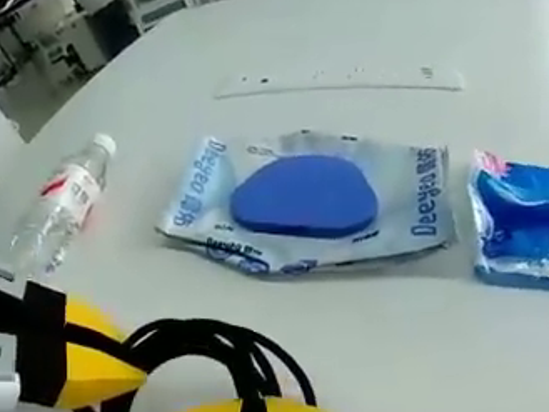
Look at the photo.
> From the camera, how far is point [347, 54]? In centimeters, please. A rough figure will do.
42 centimeters or so.
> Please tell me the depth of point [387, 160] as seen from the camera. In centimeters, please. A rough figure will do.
Close to 26 centimeters.
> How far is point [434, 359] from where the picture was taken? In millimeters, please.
It's 164 millimeters away.
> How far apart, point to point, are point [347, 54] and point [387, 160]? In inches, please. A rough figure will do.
I get 9 inches.
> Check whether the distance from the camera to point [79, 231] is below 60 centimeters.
Yes
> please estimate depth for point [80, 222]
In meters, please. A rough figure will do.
I'd estimate 0.32 meters.
